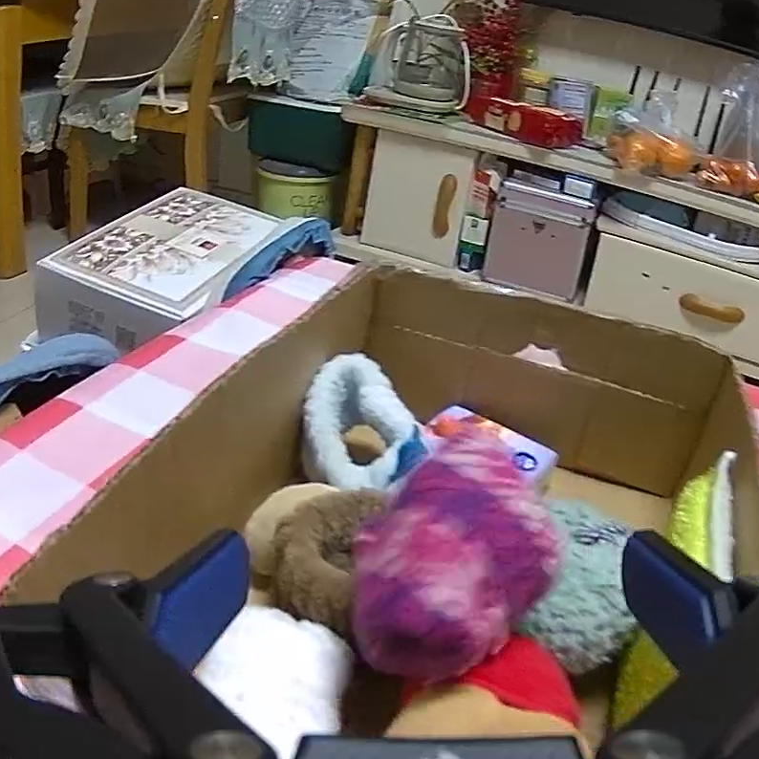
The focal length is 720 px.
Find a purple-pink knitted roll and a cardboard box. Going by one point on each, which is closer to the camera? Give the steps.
Purple-pink knitted roll: at (461, 552), depth: about 19.1 cm
Cardboard box: at (641, 405), depth: about 38.0 cm
Depths: 19.1 < 38.0
Closer to the camera: purple-pink knitted roll
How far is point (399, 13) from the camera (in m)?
1.584
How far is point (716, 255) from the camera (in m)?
1.345
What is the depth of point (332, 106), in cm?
157.3
